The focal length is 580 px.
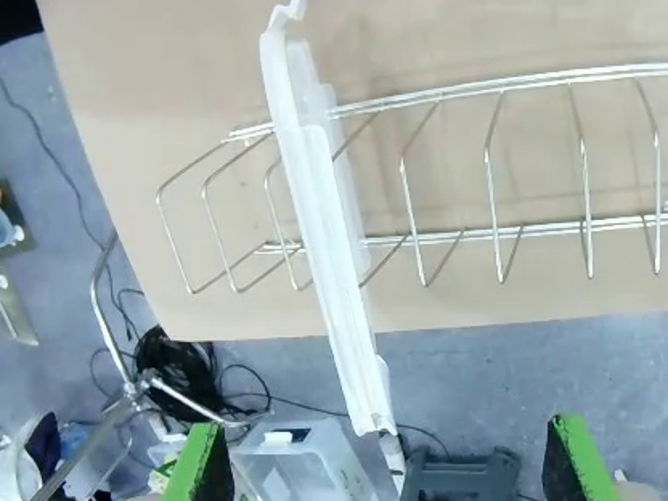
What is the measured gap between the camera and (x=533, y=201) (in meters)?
0.338

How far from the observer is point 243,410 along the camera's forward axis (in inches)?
74.30

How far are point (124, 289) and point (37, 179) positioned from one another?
486 mm

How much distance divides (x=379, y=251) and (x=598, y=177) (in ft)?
0.499

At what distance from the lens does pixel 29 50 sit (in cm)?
157.1

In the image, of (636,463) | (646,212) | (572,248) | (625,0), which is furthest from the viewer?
(636,463)

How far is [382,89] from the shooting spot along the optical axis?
34.3 cm

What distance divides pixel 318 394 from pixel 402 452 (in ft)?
1.045

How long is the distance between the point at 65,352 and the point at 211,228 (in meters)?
2.090

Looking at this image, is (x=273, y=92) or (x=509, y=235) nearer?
(x=273, y=92)

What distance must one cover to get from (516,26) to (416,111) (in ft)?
0.259

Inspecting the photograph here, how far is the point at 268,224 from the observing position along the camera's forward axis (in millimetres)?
418

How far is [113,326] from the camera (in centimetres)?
199.2

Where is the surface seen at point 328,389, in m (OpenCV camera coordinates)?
(-0.020, 0.428, 1.768)

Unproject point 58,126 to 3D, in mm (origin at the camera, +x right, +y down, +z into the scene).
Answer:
(-858, -388, 1651)

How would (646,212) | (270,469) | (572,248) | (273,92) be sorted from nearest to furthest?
(273,92) < (646,212) < (572,248) < (270,469)

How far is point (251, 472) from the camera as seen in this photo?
5.863ft

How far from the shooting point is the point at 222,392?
6.189 ft

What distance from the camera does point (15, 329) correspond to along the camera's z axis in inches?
90.39

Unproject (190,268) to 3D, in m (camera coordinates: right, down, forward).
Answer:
(-0.118, 0.015, 0.468)

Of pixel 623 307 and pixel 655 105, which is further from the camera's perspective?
pixel 623 307

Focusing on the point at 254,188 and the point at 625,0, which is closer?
the point at 625,0

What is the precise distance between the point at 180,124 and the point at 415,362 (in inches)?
49.32
